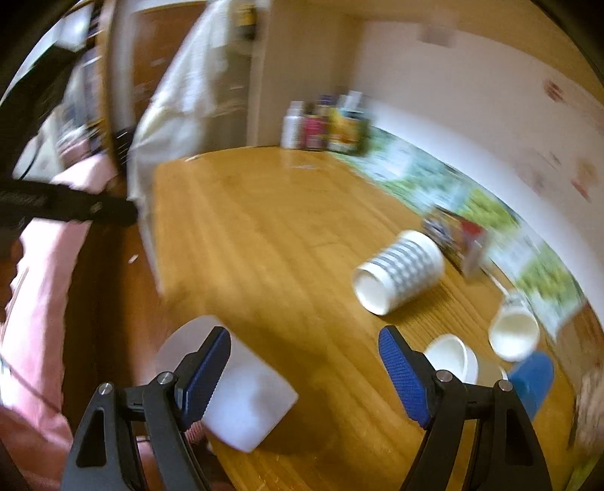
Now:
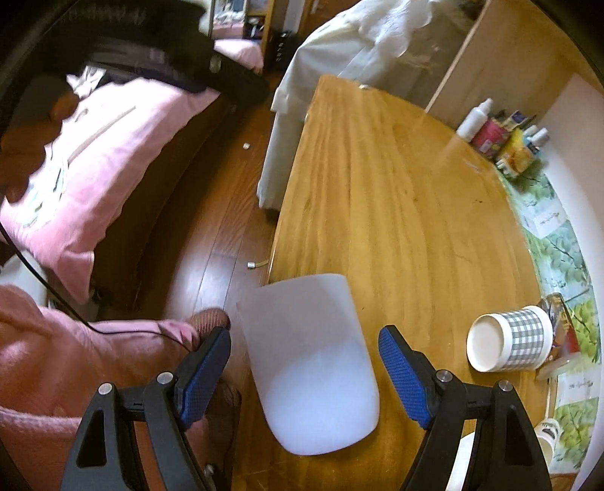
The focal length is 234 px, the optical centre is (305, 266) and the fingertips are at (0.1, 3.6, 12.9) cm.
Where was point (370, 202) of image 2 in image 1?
[224, 255]
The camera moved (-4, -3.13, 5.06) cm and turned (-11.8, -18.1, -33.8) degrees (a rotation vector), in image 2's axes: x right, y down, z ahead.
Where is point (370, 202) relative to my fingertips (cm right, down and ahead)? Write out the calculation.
In image 1: (224, 255)
Lens distortion: too large to triangulate
Estimated depth ≈ 22.1 cm
Right of the camera ≈ 6.4 cm
Down from the camera ≈ -6.4 cm
Offset = (right, down, depth) - fingertips = (6.4, -6.4, 22.1) - (0.1, 3.6, 12.9) = (6.3, -10.0, 9.2) cm
Between the fingers? no
